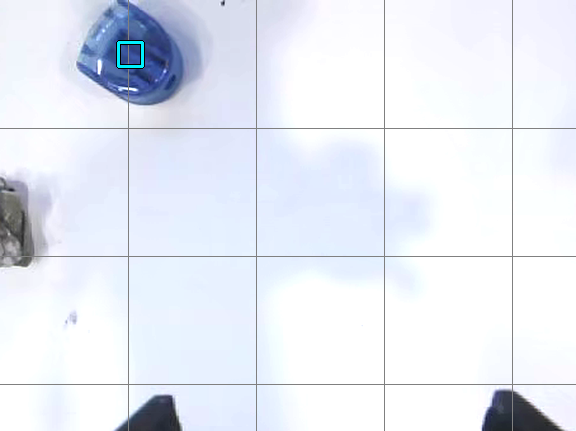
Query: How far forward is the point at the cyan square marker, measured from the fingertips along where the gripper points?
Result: 7.3 in or so.
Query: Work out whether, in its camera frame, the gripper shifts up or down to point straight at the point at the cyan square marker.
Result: The answer is up.
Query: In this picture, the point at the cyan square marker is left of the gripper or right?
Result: For the point at the cyan square marker, it's left.
